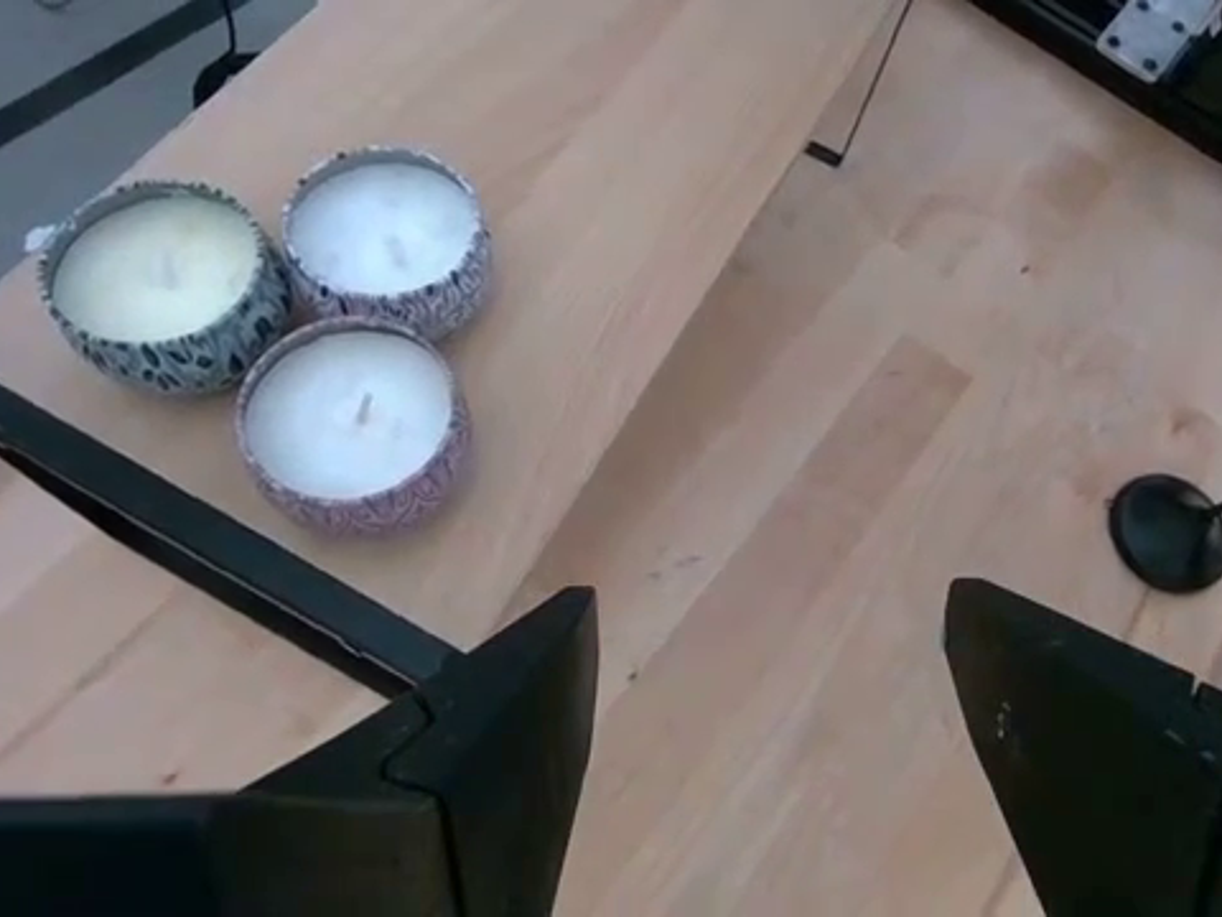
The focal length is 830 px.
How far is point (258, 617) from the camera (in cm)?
37.2
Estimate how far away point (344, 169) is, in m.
0.257
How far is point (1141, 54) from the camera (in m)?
0.577
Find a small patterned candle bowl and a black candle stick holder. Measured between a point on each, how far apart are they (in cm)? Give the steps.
Small patterned candle bowl: at (161, 266), depth ≈ 23.8 cm
Black candle stick holder: at (1169, 520), depth ≈ 44.8 cm
Offset in the image plane ≈ 42.5 cm
Depth offset = 44.8 - 23.8 = 21.0 cm
Total distance = √(offset in the image plane² + depth offset²) = √(42.5² + 21.0²) = 47.4 cm
